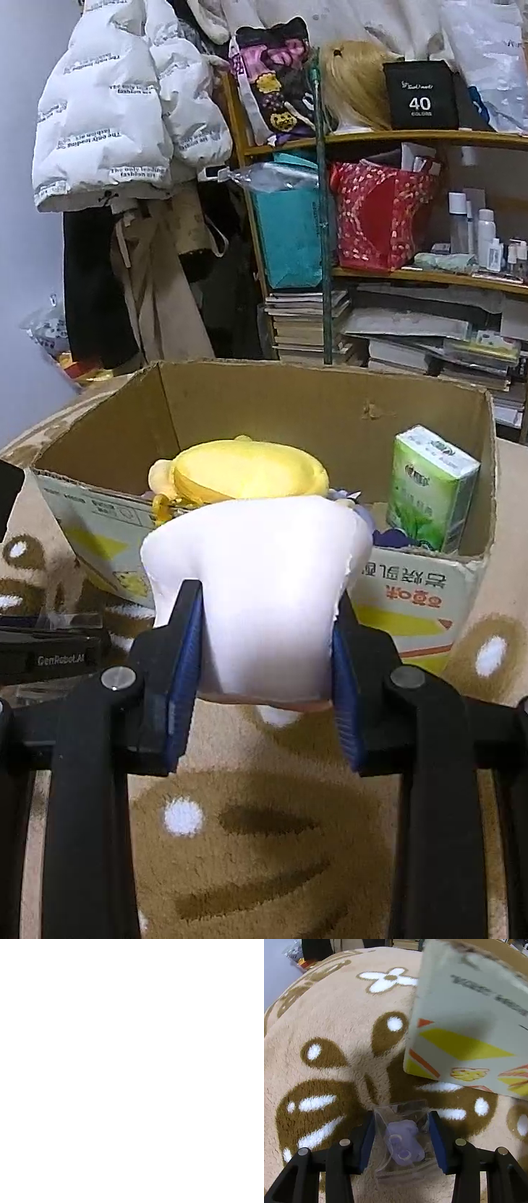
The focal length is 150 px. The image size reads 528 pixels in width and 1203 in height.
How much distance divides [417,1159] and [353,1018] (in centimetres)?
16.0

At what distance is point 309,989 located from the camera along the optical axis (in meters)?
0.195

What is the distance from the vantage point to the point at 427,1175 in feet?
0.343

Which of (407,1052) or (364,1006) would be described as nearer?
(407,1052)

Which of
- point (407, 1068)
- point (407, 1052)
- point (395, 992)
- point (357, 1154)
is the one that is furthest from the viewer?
point (395, 992)

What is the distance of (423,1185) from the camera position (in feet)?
0.329

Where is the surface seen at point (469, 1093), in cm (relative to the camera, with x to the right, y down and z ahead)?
(7.3, 2.2, 13.1)

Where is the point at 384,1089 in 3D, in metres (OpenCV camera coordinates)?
(-0.011, 0.017, 0.131)

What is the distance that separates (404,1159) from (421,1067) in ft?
0.258

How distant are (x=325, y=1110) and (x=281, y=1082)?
7.1 centimetres

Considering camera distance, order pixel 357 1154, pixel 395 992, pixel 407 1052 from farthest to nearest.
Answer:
pixel 395 992 > pixel 407 1052 > pixel 357 1154

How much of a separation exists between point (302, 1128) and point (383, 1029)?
0.133m

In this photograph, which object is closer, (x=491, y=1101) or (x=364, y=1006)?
(x=491, y=1101)

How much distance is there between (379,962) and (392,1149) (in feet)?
1.027

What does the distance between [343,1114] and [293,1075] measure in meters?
0.076

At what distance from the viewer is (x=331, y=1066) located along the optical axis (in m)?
0.134

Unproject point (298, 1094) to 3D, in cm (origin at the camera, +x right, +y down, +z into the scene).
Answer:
(-10.3, 2.4, 12.6)

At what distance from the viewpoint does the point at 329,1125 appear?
118 millimetres

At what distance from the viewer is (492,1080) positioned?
0.099 meters

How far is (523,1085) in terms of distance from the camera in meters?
0.091

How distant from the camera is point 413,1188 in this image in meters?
0.100

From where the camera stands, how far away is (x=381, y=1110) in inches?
4.82

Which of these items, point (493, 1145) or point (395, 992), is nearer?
point (493, 1145)
